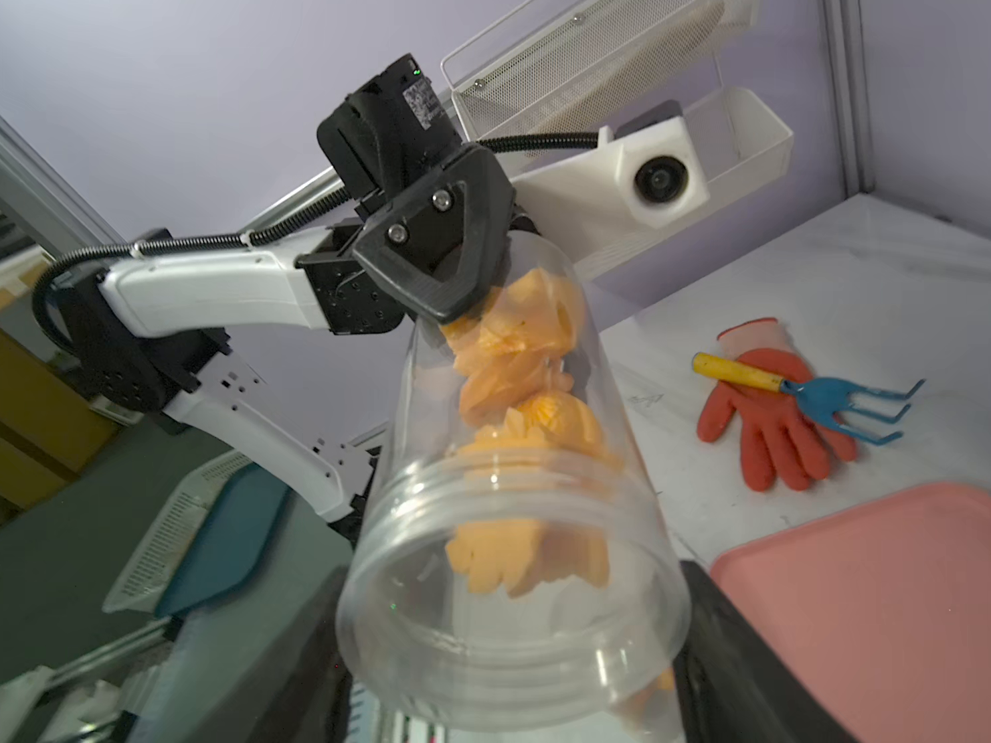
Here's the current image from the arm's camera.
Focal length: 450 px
gripper line to the pink tray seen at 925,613, vertical (wrist cam) (centimeters): down by 21.6
Euclidean distance to the orange glove seen at 782,448 from fingertips (centimeters): 42.9
side offset from the jaws to the pink tray (centimeters): right by 28.8
